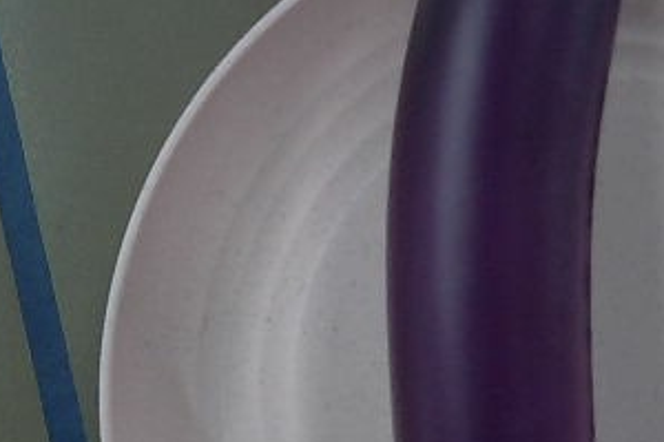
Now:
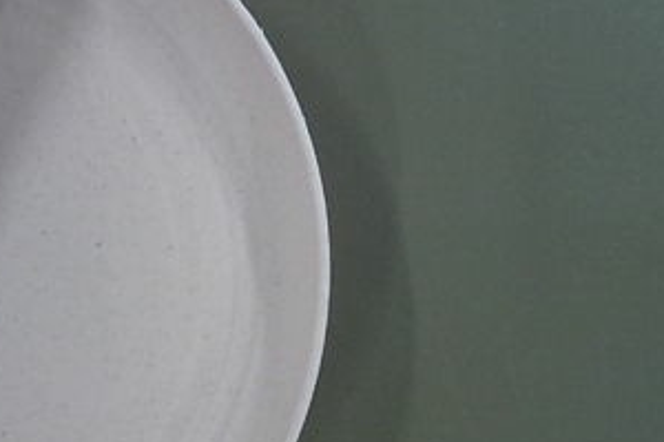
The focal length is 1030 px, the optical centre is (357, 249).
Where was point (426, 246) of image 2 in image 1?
out of view
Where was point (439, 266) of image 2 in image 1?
out of view
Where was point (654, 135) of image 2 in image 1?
out of view
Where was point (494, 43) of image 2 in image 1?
out of view
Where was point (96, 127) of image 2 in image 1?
out of view
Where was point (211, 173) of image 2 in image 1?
out of view
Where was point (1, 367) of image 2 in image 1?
out of view
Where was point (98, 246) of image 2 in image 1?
out of view
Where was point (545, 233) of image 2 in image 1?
out of view
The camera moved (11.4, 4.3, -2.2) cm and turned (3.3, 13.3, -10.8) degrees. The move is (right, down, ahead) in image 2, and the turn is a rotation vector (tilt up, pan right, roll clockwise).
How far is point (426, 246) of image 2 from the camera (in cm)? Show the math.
Match in image 1: out of view, so can't triangulate
Estimated depth: about 28.9 cm
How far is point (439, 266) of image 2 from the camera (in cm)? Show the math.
Match in image 1: out of view, so can't triangulate
Estimated depth: about 28.9 cm
